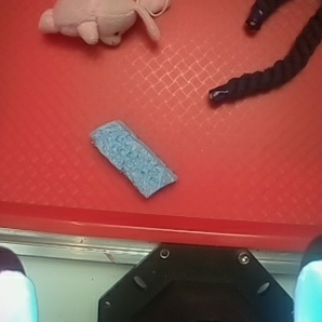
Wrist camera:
Input: Please compute the straight-line distance between the sponge at column 135, row 159 and the bunny at column 97, row 16.
Output: My estimate is 11.2 cm.
Input: distance from camera to the point at column 48, row 320?
Output: 29.2 cm.
Input: Compute the depth of the sponge at column 135, row 159 in camera coordinates.
Output: Estimated at 27.8 cm.
